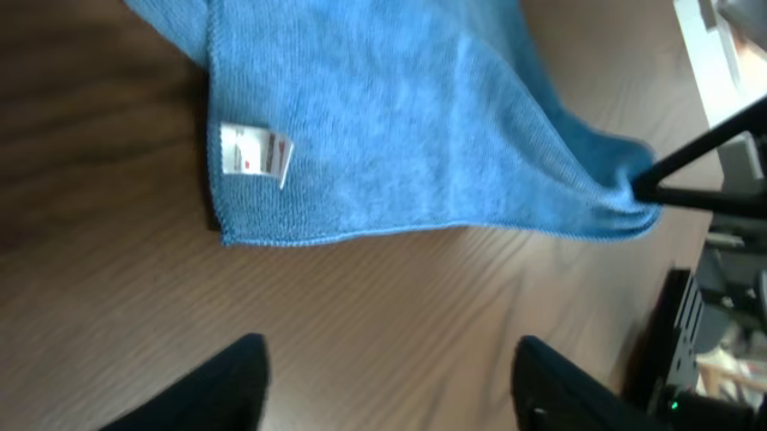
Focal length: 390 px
[request] To center the gripper on the small white tag, go left or right? Reply in plain English.
[reply] Confirmed: left.
[request] How far across, left or right, is the cloth at (x=400, y=85) from the jaws? Reply in plain English.
[reply] That's 9 millimetres to the right.
[request] up or down in the picture so the gripper points at the small white tag
Reply in plain English.
[reply] The gripper should go up.
